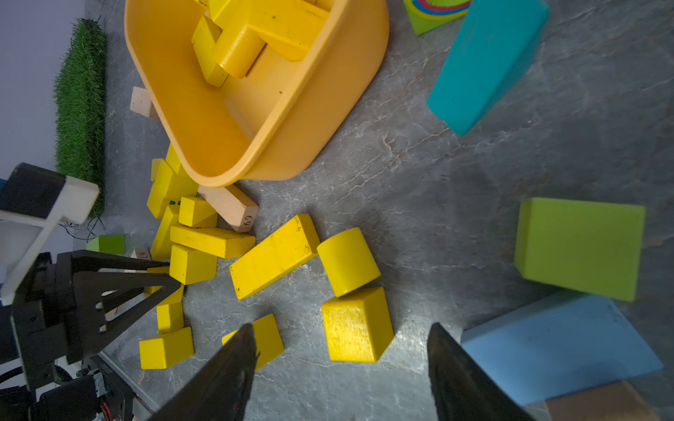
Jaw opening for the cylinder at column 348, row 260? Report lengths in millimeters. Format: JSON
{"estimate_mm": 29}
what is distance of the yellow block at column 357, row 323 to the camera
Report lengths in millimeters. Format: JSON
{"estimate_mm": 127}
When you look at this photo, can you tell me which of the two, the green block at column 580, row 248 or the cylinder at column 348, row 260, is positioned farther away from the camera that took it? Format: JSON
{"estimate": "cylinder"}
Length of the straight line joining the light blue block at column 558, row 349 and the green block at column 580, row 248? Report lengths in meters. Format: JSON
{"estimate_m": 0.043}
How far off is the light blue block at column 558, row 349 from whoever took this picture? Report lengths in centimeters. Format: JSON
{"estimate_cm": 9.7}
